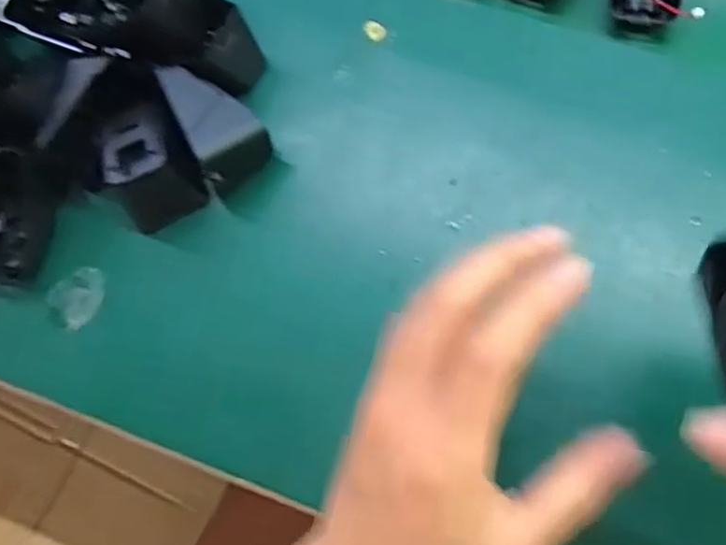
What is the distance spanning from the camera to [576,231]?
0.342 metres

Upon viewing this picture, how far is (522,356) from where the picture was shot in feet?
0.701

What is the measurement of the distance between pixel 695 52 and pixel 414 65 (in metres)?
0.171

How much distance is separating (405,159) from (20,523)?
578 mm

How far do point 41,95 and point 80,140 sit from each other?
2.9cm

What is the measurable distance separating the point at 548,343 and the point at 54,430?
560mm

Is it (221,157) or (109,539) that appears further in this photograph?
(109,539)

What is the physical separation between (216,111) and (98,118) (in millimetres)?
71

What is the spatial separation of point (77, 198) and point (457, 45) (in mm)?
233

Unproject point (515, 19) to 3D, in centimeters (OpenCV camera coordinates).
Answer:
(9.6, -15.9, 40.3)

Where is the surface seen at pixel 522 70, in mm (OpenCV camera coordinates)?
(97, -122, 387)

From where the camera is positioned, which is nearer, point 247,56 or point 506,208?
point 506,208

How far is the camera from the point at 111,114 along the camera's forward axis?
400mm

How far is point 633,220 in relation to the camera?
1.099 feet

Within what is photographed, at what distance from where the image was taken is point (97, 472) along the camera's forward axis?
73.0cm

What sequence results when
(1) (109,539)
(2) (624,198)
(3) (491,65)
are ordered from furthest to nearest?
(1) (109,539), (3) (491,65), (2) (624,198)

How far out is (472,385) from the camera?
21.5cm

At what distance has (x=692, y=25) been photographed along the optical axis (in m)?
0.373

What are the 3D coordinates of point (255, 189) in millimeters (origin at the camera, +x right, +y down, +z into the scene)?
(-56, -48, 398)

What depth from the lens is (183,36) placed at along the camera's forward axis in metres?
0.379

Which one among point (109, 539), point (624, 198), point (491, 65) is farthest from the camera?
point (109, 539)

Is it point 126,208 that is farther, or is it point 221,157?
point 126,208

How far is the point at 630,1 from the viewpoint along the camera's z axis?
0.376 m
